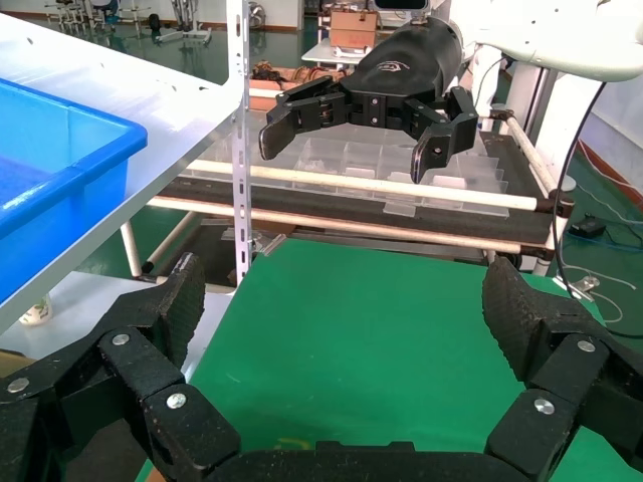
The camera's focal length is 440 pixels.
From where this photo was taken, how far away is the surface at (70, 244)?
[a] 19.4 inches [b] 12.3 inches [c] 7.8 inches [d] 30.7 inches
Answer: [b]
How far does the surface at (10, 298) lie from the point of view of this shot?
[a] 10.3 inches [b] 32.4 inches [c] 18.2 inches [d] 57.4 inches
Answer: [a]
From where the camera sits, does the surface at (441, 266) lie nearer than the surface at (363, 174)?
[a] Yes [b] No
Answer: [a]
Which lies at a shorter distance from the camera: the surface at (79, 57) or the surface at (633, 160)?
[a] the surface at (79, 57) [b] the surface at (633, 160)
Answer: [a]
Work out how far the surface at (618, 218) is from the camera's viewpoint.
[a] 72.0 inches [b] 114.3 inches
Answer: [b]
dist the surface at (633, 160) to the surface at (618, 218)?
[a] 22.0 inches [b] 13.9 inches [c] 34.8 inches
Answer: [a]
